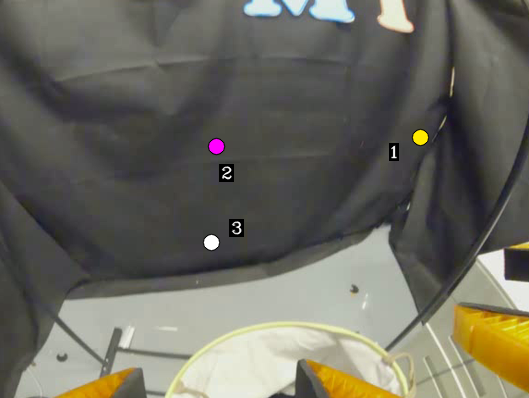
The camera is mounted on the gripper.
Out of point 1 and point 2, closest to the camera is point 2.
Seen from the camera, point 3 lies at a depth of 110.3 centimetres.
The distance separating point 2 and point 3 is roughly 43.7 centimetres.
